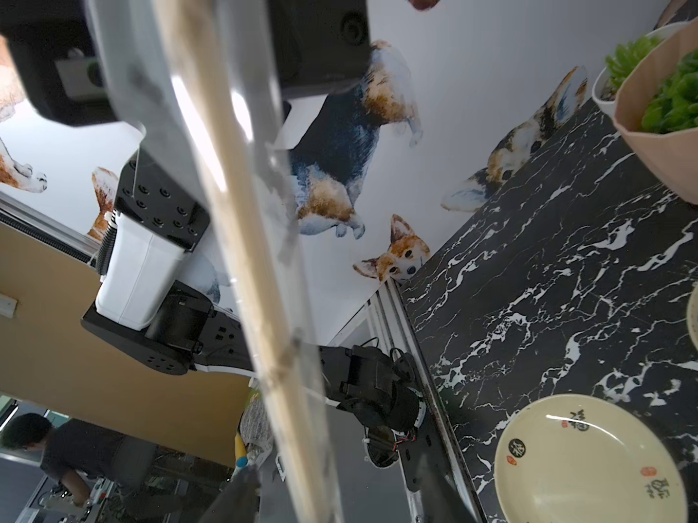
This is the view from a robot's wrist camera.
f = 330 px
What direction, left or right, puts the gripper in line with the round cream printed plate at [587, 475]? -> right
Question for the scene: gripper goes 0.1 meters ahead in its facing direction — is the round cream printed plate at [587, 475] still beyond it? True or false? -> true
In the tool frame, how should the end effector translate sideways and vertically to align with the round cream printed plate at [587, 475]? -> right by 0.231 meters, down by 0.188 meters
